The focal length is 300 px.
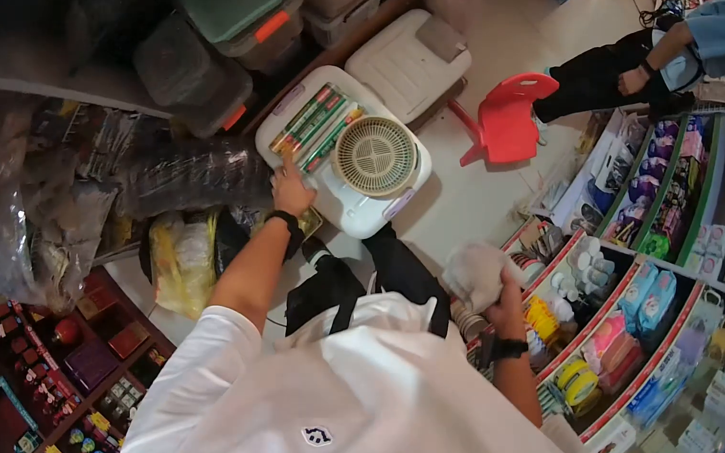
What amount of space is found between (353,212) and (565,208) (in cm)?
105.1

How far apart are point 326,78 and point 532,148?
86.9 centimetres

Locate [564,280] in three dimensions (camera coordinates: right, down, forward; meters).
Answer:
(0.788, 0.221, 0.934)

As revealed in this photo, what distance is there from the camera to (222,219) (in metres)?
1.251

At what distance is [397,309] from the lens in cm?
52.1

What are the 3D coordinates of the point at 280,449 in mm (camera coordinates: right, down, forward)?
(-63, 182, 179)

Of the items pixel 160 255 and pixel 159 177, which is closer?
pixel 159 177

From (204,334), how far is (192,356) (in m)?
0.039

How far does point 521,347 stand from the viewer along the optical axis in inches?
18.13

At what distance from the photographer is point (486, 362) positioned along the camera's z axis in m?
0.460

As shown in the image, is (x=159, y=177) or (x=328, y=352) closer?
(x=328, y=352)

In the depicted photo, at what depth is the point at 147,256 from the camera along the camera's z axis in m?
0.962

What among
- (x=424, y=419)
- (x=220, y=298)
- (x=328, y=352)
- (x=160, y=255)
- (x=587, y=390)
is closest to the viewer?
(x=424, y=419)

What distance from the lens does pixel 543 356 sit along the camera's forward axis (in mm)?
889

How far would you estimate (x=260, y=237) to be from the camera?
45.9 centimetres

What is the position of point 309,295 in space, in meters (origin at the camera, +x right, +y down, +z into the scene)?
(-0.119, 0.159, 0.652)

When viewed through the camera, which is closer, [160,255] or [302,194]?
[302,194]

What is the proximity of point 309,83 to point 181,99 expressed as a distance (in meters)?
0.373

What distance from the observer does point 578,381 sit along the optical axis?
587 millimetres

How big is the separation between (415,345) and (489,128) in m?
0.963

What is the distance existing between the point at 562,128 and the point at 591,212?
1.827 ft

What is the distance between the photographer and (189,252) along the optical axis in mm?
842

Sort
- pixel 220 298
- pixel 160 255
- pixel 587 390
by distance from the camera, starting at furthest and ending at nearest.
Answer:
pixel 160 255 → pixel 587 390 → pixel 220 298
